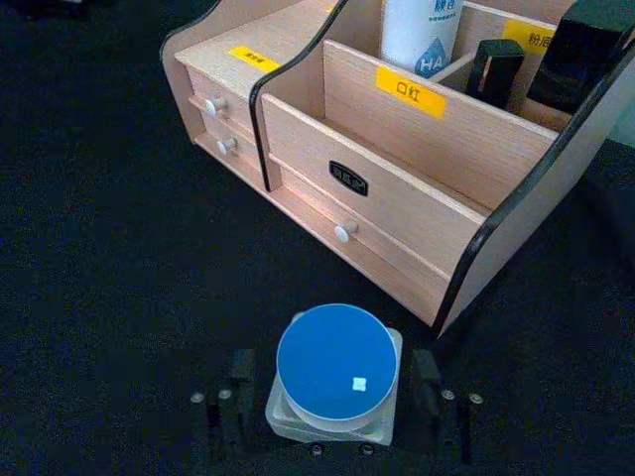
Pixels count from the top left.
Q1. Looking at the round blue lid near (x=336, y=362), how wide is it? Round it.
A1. Probably around 5 centimeters.

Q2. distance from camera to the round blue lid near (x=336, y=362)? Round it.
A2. About 16 centimeters from the camera.

